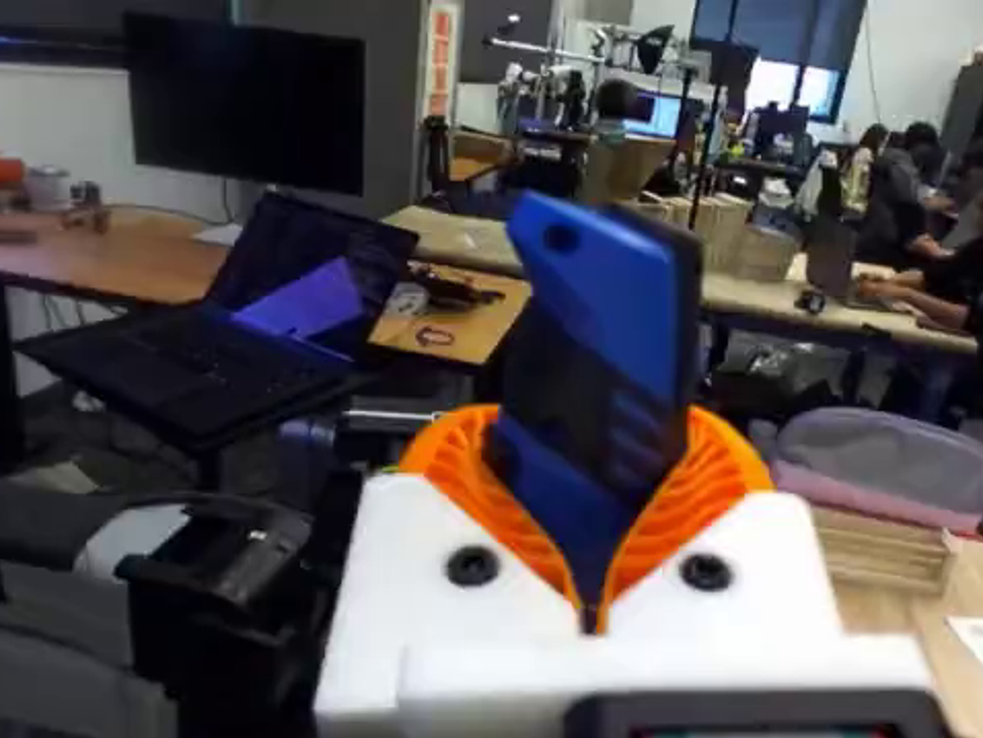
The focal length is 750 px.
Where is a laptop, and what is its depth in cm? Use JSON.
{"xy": [204, 366], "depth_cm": 90.1}
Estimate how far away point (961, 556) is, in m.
0.86
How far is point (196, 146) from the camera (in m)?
1.75
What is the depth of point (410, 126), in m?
2.75
